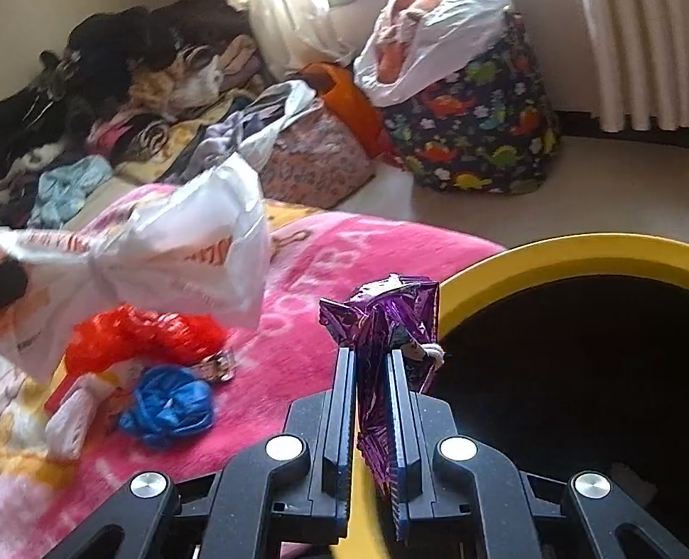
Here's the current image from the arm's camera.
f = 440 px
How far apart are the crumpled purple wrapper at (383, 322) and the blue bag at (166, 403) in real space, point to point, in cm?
24.4
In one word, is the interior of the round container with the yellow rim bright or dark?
Dark
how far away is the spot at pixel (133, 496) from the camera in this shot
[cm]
6.4
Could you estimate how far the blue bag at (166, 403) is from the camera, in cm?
30.3
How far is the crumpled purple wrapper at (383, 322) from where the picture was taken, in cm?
12.7
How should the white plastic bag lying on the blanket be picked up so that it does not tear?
Grip it gently by the knot.
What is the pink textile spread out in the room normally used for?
It is normally used to keep a person warm.
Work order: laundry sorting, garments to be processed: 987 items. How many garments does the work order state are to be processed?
The work order states that 987 items are to be processed.
